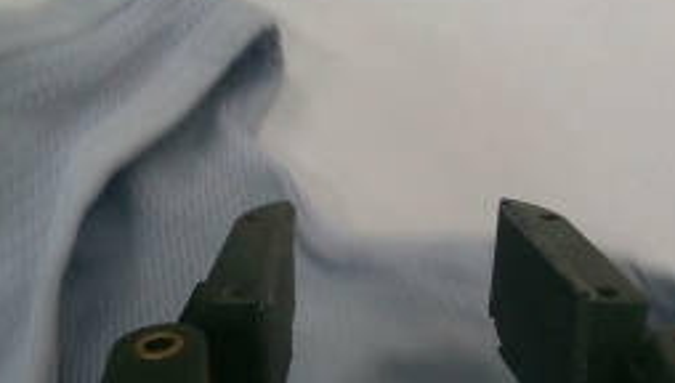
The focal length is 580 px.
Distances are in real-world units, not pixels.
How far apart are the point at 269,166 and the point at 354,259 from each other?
0.133 feet

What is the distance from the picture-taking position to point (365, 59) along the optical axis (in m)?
0.208

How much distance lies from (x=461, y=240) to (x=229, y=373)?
10.7 centimetres

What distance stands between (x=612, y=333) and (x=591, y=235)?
0.335 ft

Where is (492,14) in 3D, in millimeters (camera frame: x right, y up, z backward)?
(57, 65, -214)

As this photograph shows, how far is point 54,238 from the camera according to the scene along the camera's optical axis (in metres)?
0.151

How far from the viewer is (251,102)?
197 mm

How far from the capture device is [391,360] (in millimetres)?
137

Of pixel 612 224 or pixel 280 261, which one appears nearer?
pixel 280 261

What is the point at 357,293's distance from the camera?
155 millimetres

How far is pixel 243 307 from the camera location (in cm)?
7.2

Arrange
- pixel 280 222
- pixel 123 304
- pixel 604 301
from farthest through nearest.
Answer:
pixel 123 304 → pixel 280 222 → pixel 604 301

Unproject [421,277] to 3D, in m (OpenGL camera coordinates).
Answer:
(0.023, -0.023, -0.155)

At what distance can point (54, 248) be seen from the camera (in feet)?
0.489

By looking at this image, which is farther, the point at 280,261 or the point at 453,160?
the point at 453,160

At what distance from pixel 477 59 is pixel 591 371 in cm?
14.9

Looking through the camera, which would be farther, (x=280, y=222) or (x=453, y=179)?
(x=453, y=179)

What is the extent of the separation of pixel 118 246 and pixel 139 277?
0.039 feet

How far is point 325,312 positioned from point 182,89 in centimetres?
8.3

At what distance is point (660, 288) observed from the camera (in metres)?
0.155

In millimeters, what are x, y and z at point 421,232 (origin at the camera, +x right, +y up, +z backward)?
(25, -12, -171)

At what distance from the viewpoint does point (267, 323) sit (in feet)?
0.241

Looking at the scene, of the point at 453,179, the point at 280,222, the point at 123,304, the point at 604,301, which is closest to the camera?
the point at 604,301
